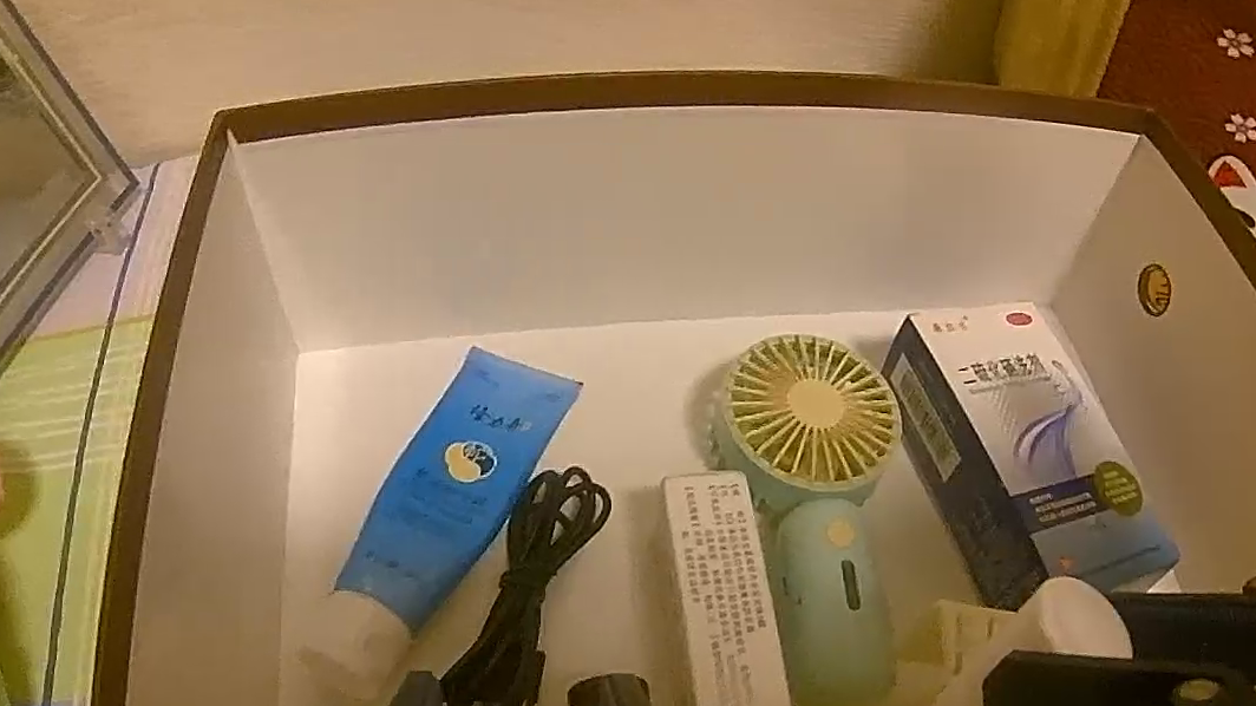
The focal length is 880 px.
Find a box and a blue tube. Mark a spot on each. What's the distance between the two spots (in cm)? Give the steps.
Box: pixel (1021, 462), depth ≈ 25.6 cm
Blue tube: pixel (444, 499), depth ≈ 28.8 cm
Offset in the image plane ≈ 18.9 cm
Depth offset = 28.8 − 25.6 = 3.2 cm
Straight-line distance = √(offset in the image plane² + depth offset²) = √(18.9² + 3.2²) = 19.2 cm
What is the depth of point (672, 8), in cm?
40.1
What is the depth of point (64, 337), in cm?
35.1
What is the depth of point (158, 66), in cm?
37.4
